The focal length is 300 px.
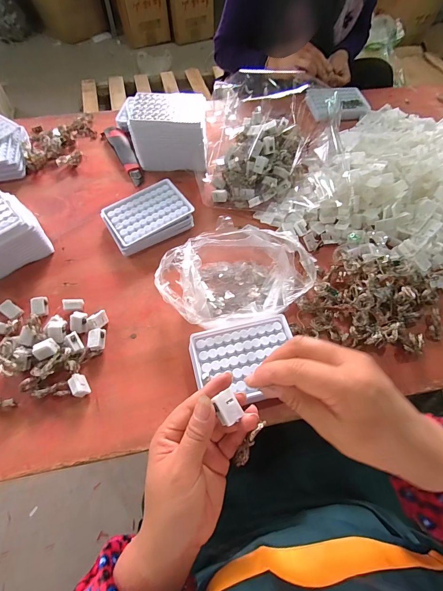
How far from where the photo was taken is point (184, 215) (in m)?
0.50

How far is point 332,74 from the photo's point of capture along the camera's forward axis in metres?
0.74

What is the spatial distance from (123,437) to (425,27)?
2.72 meters

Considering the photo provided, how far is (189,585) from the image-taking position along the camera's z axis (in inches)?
10.40

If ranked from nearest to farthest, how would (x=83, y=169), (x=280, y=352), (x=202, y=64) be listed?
1. (x=280, y=352)
2. (x=83, y=169)
3. (x=202, y=64)

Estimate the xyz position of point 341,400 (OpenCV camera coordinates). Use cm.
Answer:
(7.9, 6.9, 19.8)

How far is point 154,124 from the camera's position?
0.53 m

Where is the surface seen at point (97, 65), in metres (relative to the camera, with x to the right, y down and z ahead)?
(-0.787, -1.462, 1.912)

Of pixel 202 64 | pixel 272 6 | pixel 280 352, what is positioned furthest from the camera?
pixel 202 64

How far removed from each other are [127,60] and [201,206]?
1.93 m

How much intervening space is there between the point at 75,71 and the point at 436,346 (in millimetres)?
2454

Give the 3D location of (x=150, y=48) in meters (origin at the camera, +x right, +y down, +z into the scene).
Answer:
(-0.481, -1.667, 2.031)

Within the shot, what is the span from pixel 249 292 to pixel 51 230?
357mm

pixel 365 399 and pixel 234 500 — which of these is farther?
pixel 234 500

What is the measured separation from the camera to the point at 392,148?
556 mm

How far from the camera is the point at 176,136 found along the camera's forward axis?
0.54 meters

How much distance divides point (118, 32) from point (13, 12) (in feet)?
2.07

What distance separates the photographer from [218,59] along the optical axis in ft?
2.91

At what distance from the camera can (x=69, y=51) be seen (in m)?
1.95

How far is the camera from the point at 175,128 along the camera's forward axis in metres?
0.53

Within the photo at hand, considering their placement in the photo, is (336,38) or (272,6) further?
(336,38)

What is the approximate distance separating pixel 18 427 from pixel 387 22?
2.58 metres

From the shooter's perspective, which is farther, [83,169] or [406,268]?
[83,169]
